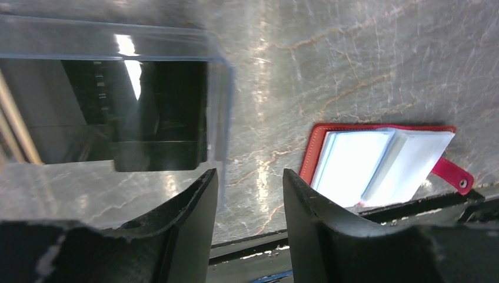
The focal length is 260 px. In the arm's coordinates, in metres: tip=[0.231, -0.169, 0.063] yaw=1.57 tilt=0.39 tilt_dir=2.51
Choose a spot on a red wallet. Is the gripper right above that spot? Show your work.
Red wallet: at (446, 170)
Where the gripper would land: (232, 127)
Offset right in the picture: about 0.223 m
Offset up in the picture: about -0.073 m
Picture right, in the arm's axes = (cos(yaw), sin(yaw)) = (cos(1.57), sin(1.57)) = (0.001, 1.000)
Picture up, in the arm's axes = (-sin(yaw), cos(yaw)) = (-1.000, 0.001)
Move = offset right * picture right + offset up * picture up = 0.223 * (0.001, 1.000) + (-0.073) * (-1.000, 0.001) = (0.073, 0.223) m
New position = tip + move = (0.231, -0.169) + (0.073, 0.223) = (0.304, 0.054) m
Length of the move = sqrt(0.073^2 + 0.223^2) = 0.235 m
Lined up (within 0.02 m)? 0.235 >= 0.02, so no
